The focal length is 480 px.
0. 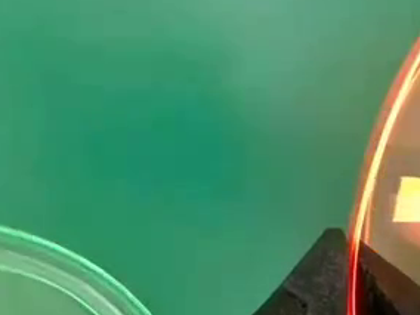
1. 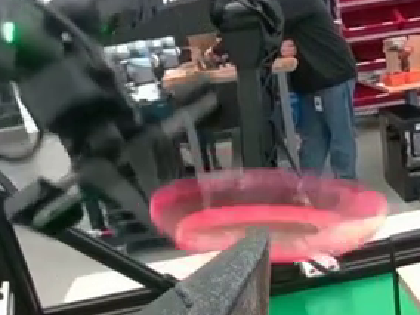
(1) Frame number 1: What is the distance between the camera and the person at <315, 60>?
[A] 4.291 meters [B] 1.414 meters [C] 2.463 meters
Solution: [C]
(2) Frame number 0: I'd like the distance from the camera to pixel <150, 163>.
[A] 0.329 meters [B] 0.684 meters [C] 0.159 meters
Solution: [C]
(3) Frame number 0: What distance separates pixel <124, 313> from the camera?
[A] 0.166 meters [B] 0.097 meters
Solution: [A]
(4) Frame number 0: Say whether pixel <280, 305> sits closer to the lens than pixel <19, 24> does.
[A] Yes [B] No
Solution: [A]
